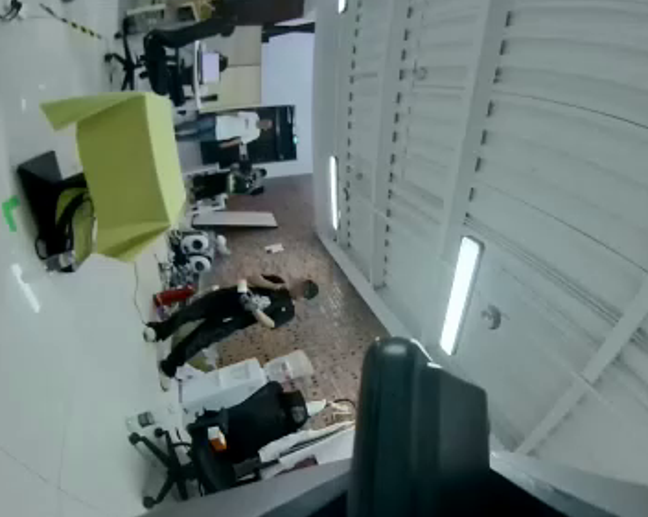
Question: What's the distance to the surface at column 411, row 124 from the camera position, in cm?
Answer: 305.9

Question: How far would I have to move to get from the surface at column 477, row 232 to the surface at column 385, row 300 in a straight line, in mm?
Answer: 2433

